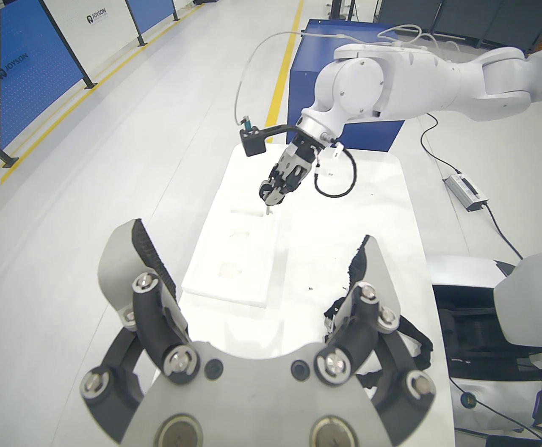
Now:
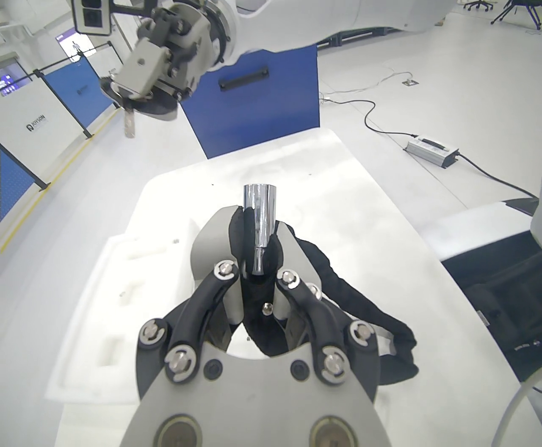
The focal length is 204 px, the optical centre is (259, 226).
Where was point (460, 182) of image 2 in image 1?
[474, 228]
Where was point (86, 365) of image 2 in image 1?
[209, 273]
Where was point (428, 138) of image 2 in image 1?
[468, 179]
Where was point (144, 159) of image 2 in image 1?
[197, 93]
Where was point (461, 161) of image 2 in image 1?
[484, 210]
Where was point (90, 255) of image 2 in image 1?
[135, 174]
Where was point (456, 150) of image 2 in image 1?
[485, 200]
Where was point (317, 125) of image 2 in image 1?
[387, 150]
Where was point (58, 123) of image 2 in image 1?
[117, 22]
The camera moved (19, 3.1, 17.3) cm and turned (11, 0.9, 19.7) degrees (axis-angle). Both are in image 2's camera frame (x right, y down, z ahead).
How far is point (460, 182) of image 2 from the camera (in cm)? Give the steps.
Same point in image 1: (474, 228)
Lens distortion: too large to triangulate
Estimated depth: about 105.8 cm
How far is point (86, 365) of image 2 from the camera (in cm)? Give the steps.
Same point in image 1: (209, 273)
Lens distortion: too large to triangulate
Estimated depth: about 27.8 cm
